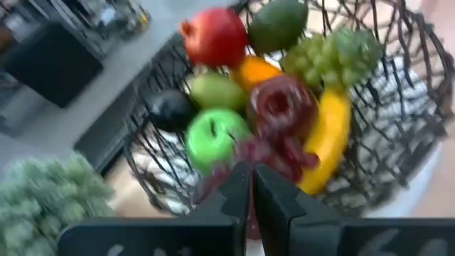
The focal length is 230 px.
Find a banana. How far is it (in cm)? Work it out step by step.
Pixel: (325, 143)
Opposite edges: (309, 136), (344, 148)
Apparent size = √((344 − 309)² + (148 − 136)²) = 37 px
True size ≈ 3.8 cm
Distance = focal length × true size ÷ apparent size = 230 × 3.8 ÷ 37 = 23.6 cm
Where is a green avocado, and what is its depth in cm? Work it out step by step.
Pixel: (279, 24)
Opposite edges: (249, 26), (305, 26)
Apparent size = 305 − 249 = 56 px
True size ≈ 6.7 cm
Distance = focal length × true size ÷ apparent size = 230 × 6.7 ÷ 56 = 27.5 cm
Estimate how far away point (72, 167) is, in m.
0.270
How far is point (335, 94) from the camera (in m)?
0.247
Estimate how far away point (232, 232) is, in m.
0.035
